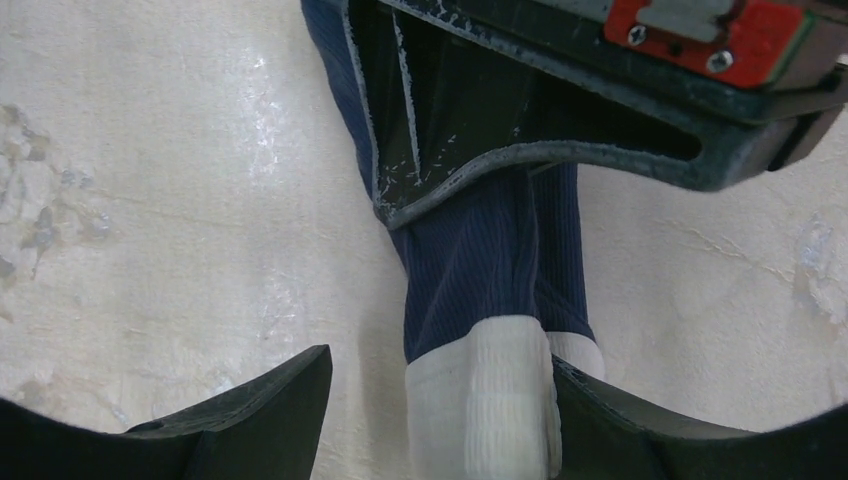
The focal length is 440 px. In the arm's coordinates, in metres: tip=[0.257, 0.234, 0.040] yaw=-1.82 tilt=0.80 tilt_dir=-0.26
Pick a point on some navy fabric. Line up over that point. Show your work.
Navy fabric: at (490, 254)
Going straight down, the gripper lands at: (425, 352)
Error right in the image ≈ 0.018 m
Error up in the image ≈ 0.032 m
Image right, in the arm's axes = (cos(yaw), sin(yaw)) = (cos(-1.82), sin(-1.82)) = (-0.247, -0.969)
Image up, in the arm's axes = (-sin(yaw), cos(yaw)) = (0.969, -0.247)
Move = error right · image right + error up · image up = 0.018 · (-0.247, -0.969) + 0.032 · (0.969, -0.247) = (0.027, -0.025) m
New position = tip + move = (0.257, 0.234) + (0.027, -0.025) = (0.284, 0.209) m
Distance to move = √(0.027² + (-0.025)²) = 0.037 m
Lined up to begin with (within 0.02 m)? 0.037 ≥ 0.02, so no
